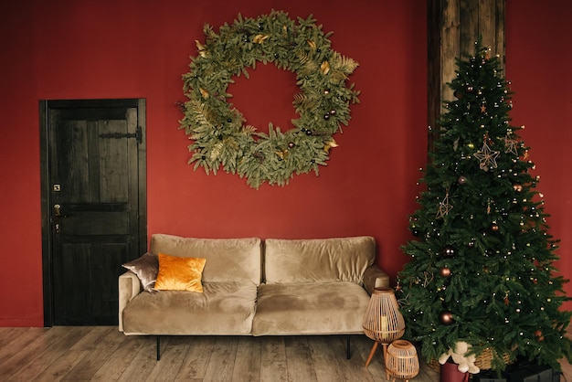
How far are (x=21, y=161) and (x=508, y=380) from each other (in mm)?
4420

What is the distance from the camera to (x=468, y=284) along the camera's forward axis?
3.04m

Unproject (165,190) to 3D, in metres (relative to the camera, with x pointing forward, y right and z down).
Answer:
(4.47, -1.14, 0.00)

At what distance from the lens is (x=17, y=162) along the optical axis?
4.43m

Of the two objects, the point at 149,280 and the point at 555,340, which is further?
the point at 149,280

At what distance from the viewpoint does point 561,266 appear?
4340mm

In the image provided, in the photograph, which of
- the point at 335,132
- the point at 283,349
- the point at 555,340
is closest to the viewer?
the point at 555,340

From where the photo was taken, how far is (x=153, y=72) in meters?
4.42

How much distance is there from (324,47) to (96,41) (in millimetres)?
2145

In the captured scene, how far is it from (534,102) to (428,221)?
1.91m

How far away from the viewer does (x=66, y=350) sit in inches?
149

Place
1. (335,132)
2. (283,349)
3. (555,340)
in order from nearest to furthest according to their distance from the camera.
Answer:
(555,340) → (283,349) → (335,132)

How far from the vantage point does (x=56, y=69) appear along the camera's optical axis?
442 cm

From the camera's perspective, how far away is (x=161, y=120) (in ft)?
14.6

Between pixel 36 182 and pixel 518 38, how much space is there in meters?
4.67

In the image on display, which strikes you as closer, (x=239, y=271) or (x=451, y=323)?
(x=451, y=323)

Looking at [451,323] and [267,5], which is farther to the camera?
[267,5]

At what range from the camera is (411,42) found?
438 cm

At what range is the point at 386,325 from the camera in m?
3.21

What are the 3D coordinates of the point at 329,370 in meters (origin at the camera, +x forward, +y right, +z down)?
(3.34, 0.31, 1.28)

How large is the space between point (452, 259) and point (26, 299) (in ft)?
12.6

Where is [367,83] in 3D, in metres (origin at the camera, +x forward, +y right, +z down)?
(4.40, 0.77, -1.01)

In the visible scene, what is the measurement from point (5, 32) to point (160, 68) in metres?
1.48
